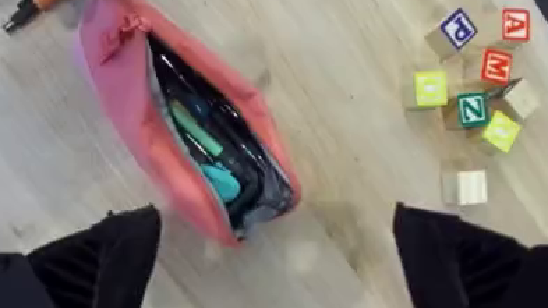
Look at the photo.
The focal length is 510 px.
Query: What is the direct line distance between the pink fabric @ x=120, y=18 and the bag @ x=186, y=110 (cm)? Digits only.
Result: 9.4
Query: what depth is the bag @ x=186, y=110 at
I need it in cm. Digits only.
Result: 42.2
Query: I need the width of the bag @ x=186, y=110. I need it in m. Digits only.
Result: 0.097
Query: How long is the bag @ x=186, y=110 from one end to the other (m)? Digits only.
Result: 0.216
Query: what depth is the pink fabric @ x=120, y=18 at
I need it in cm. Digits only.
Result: 35.2
